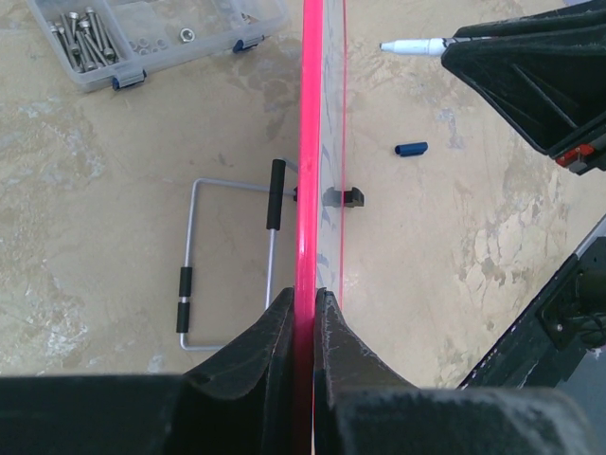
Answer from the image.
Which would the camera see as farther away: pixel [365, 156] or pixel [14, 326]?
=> It's pixel [365, 156].
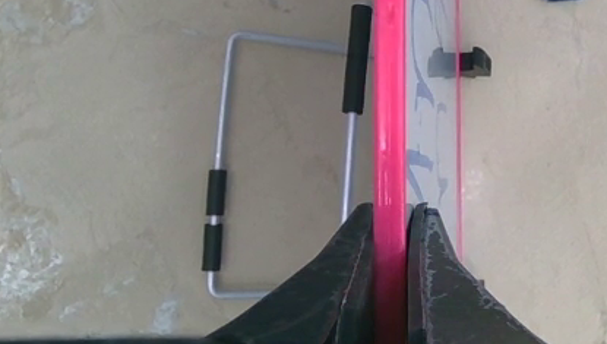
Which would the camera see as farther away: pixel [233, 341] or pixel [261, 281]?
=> It's pixel [261, 281].
